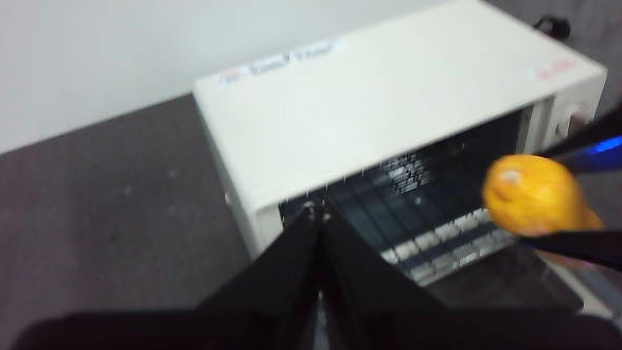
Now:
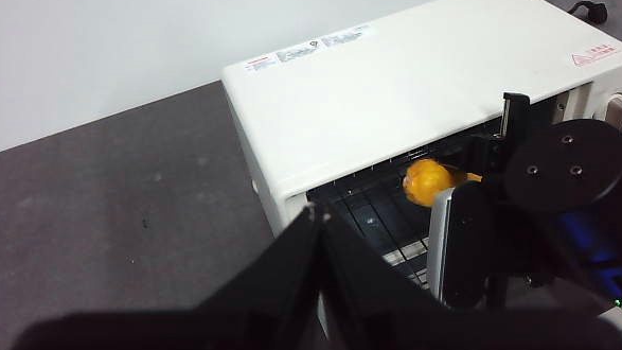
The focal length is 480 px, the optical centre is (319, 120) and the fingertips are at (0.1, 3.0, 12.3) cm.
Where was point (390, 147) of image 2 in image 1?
[361, 159]
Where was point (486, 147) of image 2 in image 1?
[454, 161]
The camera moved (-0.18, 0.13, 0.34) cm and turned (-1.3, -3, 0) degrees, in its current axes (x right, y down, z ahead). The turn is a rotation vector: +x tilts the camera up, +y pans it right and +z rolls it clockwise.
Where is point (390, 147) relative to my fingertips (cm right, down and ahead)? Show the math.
Match in image 1: (361, 159)
Lens distortion: small
Without the rotation = (361, 159) rotated by (1.3, 3, 0) degrees = (386, 148)
Disparity in x = 386 - 390 = -4 px, too small to triangulate
Depth by eye ≈ 38.2 cm
Right of the camera = (x - centre x) · depth / focal length = (390 - 319) · 38.2 / 480 = 5.7 cm
Down from the camera = (y - centre y) · depth / focal length = (147 - 120) · 38.2 / 480 = 2.1 cm
From the fingertips = (right, down, depth) - fingertips = (5.7, 2.1, 38.2) - (0.1, 3.0, 12.3) = (5.6, -0.9, 25.9) cm
Between the fingers? no
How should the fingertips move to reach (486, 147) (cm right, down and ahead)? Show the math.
Match in image 1: (454, 161)
Lens distortion: small
Without the rotation = (454, 161) rotated by (1.3, 3, 0) degrees = (481, 151)
Disparity in x = 481 - 486 = -5 px, too small to triangulate
Depth by eye ≈ 31.6 cm
Right of the camera = (x - centre x) · depth / focal length = (486 - 319) · 31.6 / 480 = 11.0 cm
Down from the camera = (y - centre y) · depth / focal length = (147 - 120) · 31.6 / 480 = 1.8 cm
From the fingertips = (right, down, depth) - fingertips = (11.0, 1.8, 31.6) - (0.1, 3.0, 12.3) = (10.9, -1.2, 19.3) cm
Between the fingers? no
